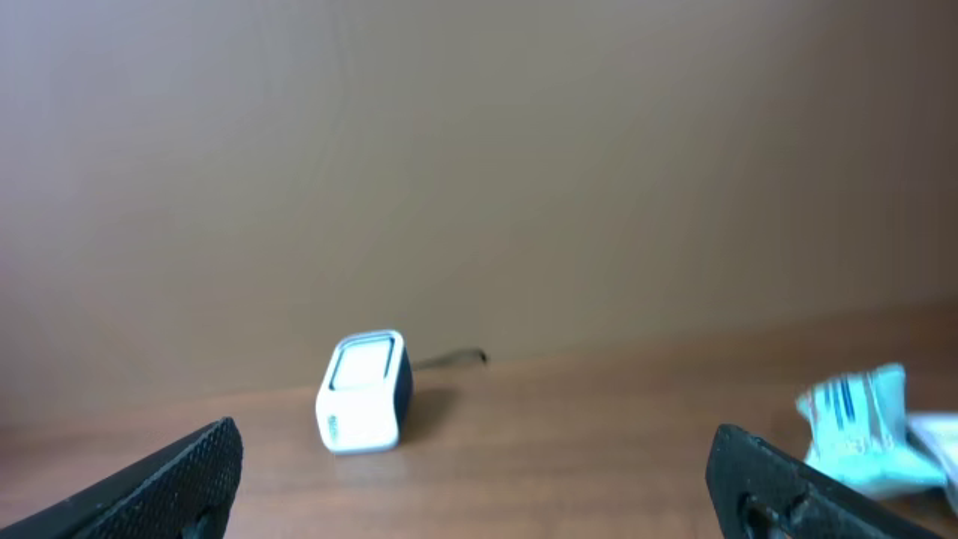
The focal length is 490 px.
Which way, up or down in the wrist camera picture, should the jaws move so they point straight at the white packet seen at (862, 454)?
down
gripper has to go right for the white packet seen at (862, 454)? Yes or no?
Yes
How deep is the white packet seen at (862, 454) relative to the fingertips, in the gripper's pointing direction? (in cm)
17.0
